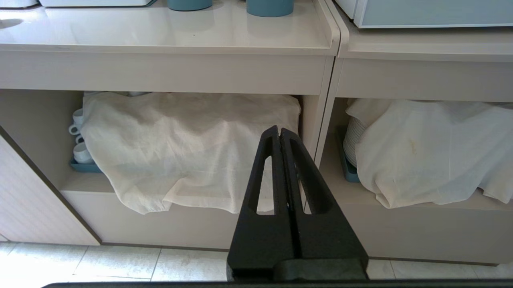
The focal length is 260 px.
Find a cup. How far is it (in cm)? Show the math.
Location: (81, 153)
Opposite edges: (76, 145), (86, 163)
Size in pixels = sqrt((86 - 76)^2 + (163 - 145)^2) = 21 px
True size: about 7.2 cm
Depth = focal length * true size / size in pixels = 260 * 7.2 / 21 = 89.1 cm
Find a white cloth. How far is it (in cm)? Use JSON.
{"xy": [171, 141], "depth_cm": 79.9}
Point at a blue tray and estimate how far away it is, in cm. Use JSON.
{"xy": [350, 169], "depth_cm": 87.1}
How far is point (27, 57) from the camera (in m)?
0.530
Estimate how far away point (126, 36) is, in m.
0.537
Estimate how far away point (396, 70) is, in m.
0.500
